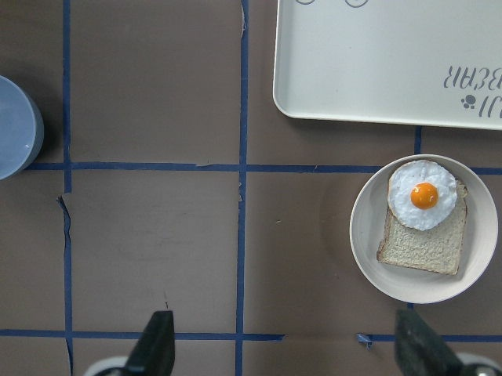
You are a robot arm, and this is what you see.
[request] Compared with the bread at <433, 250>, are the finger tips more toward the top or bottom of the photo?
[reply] bottom
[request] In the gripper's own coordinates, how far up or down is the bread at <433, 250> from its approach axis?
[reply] 6.0cm down
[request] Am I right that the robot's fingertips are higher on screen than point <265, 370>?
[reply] yes
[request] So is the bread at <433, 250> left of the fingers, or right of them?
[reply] right
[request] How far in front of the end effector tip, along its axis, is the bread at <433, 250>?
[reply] 32.6cm
